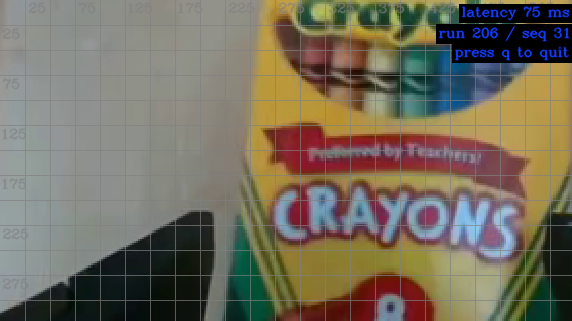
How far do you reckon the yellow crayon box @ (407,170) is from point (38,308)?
Approximately 7.5 centimeters.

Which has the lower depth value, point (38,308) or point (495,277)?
Point (38,308).

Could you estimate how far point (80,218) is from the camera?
Approximately 14.6 centimeters.

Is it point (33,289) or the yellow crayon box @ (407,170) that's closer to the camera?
The yellow crayon box @ (407,170).

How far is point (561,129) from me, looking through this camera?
Approximately 11.7 centimeters.

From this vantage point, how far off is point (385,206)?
Approximately 12.0 centimeters.

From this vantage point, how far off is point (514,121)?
Approximately 11.9 centimeters.

